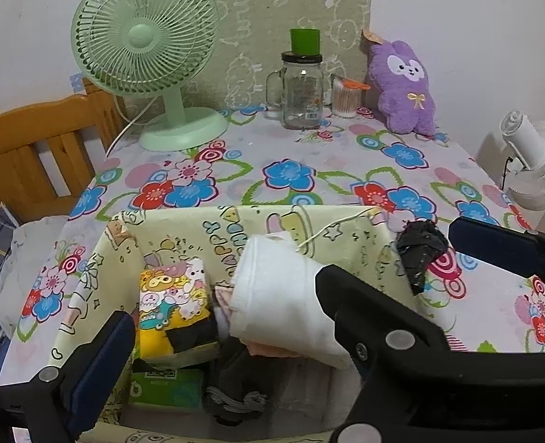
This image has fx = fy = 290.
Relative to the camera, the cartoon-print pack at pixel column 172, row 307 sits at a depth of 182 mm.
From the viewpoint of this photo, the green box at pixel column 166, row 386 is 160 mm away.
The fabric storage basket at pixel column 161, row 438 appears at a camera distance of 91 mm.
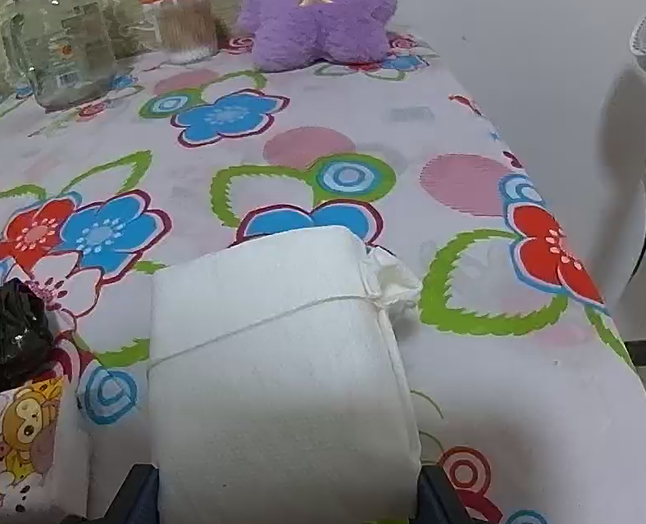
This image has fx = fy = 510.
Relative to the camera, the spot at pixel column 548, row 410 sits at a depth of 157 mm.
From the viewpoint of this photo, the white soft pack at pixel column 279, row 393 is 116 mm away.
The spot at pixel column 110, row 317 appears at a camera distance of 204 mm.
